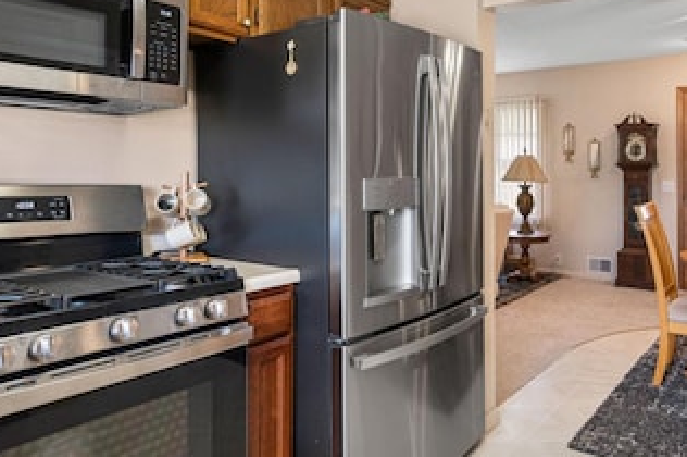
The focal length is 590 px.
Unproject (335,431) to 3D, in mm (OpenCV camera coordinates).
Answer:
(-5, 650, 1991)

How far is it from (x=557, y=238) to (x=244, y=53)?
515cm

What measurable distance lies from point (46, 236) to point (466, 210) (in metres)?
1.46

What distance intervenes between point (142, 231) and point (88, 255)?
0.20 meters

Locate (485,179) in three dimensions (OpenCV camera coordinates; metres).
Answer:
(0.67, -0.23, 2.68)

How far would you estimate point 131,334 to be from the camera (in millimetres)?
1584

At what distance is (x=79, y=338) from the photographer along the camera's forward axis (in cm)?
150

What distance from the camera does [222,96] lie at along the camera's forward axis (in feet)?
7.57

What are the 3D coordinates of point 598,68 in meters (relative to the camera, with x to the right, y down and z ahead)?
(2.77, -1.73, 5.96)

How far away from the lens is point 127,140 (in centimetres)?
227

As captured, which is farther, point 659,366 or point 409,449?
point 659,366

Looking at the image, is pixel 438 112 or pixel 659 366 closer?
pixel 438 112

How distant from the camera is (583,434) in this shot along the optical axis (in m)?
2.67

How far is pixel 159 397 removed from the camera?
167 cm

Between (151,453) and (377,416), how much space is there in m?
0.72

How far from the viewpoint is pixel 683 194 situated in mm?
5468

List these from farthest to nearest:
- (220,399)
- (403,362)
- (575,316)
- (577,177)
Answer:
1. (577,177)
2. (575,316)
3. (403,362)
4. (220,399)

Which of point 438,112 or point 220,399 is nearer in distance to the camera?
point 220,399

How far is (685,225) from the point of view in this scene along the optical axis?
5484 mm

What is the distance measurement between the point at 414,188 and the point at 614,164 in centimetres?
468

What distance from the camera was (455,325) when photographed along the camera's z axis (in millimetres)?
2333

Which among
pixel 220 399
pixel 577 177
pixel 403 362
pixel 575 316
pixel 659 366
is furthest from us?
pixel 577 177

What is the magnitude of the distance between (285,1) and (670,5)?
9.41 feet
